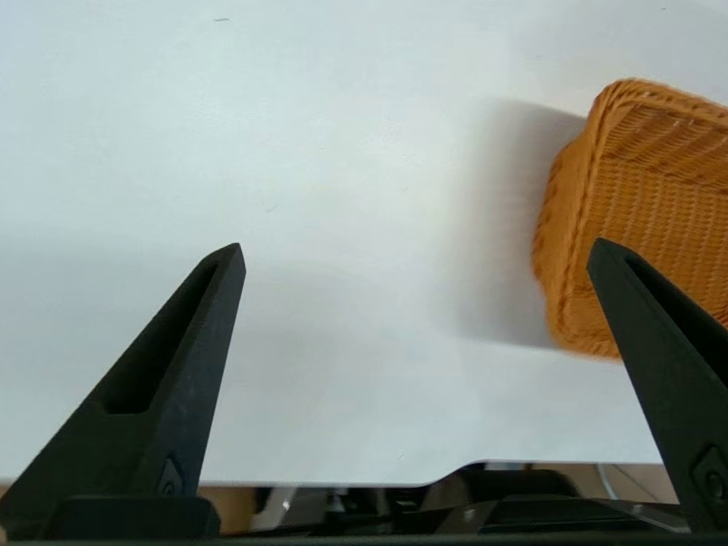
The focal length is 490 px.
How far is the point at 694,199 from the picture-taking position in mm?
446

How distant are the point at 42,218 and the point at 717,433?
38.6 centimetres

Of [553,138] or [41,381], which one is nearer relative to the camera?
[41,381]

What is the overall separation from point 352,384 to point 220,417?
10.6 cm

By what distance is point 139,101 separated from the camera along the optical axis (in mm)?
344

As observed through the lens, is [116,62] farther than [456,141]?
No

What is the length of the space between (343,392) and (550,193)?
0.783ft

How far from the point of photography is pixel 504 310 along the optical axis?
430 millimetres

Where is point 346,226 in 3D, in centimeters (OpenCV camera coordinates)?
(-1.3, -3.7, 38.8)

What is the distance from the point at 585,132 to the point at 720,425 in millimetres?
300

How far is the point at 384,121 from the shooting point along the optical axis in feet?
1.261

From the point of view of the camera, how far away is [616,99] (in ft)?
1.079

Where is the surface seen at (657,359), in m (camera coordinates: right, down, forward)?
(0.059, 0.017, 0.095)

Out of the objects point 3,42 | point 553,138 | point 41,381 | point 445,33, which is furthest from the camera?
point 553,138

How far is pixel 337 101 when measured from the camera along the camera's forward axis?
37.4 cm

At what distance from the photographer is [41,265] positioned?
1.125 ft

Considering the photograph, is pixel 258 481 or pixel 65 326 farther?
pixel 258 481

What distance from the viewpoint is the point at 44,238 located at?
0.341m

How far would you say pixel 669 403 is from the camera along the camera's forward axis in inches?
3.57

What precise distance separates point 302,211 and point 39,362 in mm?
213

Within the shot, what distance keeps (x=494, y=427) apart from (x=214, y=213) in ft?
1.000

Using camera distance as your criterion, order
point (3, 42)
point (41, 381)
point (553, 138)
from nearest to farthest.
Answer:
point (3, 42) → point (41, 381) → point (553, 138)

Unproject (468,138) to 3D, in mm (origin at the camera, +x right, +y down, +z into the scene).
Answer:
(87, -111, 402)
